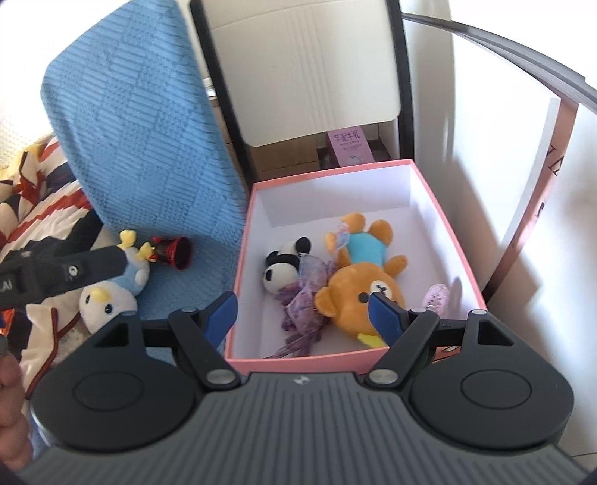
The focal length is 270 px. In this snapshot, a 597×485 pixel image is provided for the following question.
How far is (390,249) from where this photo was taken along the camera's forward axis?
0.483 m

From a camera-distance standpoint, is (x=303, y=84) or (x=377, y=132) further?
(x=377, y=132)

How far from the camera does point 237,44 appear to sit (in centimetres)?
36.3

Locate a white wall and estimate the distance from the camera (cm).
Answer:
(496, 157), 32.4 cm

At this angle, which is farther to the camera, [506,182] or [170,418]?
[506,182]

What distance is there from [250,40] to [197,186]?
26.6 centimetres

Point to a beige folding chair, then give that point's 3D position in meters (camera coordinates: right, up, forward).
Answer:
[306,67], at (0.004, 0.270, 0.400)

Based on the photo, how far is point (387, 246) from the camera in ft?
1.444

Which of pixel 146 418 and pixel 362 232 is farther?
pixel 362 232

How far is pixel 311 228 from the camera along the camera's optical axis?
557 mm

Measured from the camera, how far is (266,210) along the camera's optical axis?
543 mm

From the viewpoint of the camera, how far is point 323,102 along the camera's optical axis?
1.451 ft

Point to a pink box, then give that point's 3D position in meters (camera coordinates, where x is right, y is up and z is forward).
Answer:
[428, 214], at (0.209, 0.025, 0.429)

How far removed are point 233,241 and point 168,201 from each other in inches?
6.02

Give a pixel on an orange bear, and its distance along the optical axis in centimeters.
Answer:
[358, 287], 33.7 centimeters

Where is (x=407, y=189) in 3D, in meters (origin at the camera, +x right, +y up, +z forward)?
(0.205, 0.080, 0.513)

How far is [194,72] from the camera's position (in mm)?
324

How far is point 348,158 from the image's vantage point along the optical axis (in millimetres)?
1149

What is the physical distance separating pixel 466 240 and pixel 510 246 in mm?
137

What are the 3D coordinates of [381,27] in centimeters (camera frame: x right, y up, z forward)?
(12.9, 34.0, 35.5)

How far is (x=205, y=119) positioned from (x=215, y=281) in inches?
11.99

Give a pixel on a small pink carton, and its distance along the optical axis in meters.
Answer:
(349,147), 1.147 meters

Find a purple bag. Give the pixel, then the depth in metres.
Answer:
[302,305], 0.332 metres
